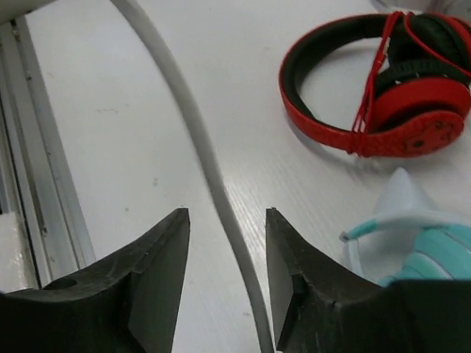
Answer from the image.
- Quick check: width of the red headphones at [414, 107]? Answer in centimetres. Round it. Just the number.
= 17
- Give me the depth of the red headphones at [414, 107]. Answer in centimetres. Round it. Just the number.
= 30
